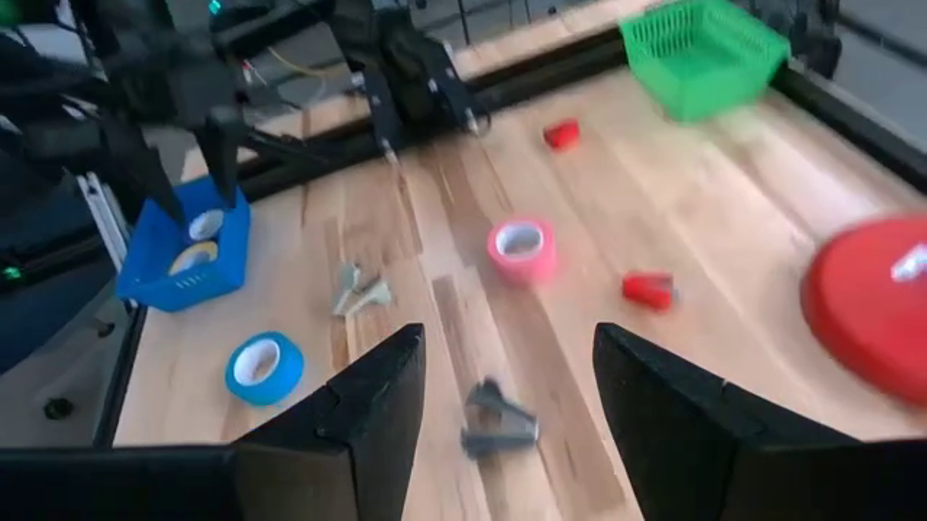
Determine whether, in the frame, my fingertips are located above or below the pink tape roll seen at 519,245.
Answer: In the frame, the fingertips are below the pink tape roll seen at 519,245.
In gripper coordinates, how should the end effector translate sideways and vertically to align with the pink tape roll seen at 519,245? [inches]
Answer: Move the gripper 1.3 inches right and 3.5 inches down.
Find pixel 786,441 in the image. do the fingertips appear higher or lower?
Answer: In the image, the fingertips appear higher than pixel 786,441.
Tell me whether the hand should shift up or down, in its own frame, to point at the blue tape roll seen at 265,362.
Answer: The gripper should go down.
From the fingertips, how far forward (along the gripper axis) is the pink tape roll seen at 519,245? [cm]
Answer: The pink tape roll seen at 519,245: 33.0 centimetres.
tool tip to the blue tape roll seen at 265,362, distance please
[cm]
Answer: The gap is 38.7 centimetres.
